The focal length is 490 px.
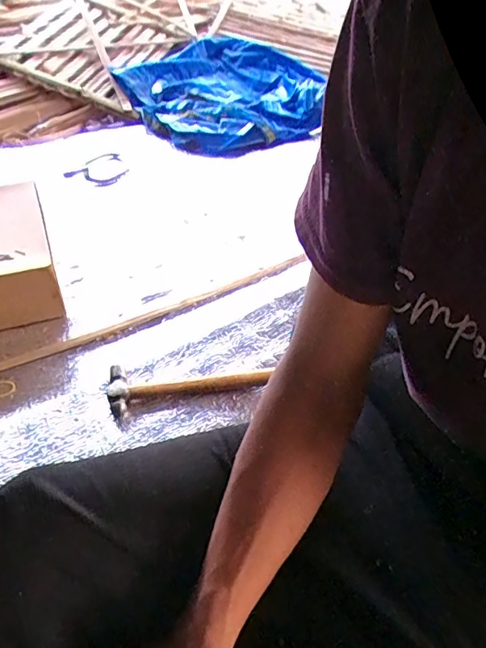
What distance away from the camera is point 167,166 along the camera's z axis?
3.778 ft

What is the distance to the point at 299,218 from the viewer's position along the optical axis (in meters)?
0.349

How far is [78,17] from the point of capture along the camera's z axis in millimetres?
1525

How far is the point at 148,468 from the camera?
1.425 feet

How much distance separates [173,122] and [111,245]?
0.469 m

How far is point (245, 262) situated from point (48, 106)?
0.797 m

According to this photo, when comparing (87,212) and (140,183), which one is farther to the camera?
(140,183)

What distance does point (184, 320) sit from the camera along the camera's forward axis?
790 mm

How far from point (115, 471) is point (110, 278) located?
480 mm

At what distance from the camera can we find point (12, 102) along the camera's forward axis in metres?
1.297

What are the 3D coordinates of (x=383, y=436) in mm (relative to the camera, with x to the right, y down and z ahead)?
(127, 102, 448)

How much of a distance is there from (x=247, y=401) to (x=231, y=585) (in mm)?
310

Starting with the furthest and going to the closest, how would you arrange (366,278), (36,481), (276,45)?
(276,45)
(36,481)
(366,278)

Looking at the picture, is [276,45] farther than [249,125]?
Yes

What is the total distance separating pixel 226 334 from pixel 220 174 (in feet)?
1.730

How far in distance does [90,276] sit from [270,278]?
1.020 ft

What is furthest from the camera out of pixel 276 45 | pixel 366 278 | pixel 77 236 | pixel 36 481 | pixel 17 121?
pixel 276 45

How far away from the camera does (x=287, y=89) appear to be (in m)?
1.345

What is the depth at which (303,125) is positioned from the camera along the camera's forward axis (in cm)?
122.6

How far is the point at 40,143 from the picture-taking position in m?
1.239

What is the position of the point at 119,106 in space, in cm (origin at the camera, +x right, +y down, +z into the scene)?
(-34.2, -60.0, 135.9)

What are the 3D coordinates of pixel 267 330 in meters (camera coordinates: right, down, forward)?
(0.037, 0.009, 0.748)
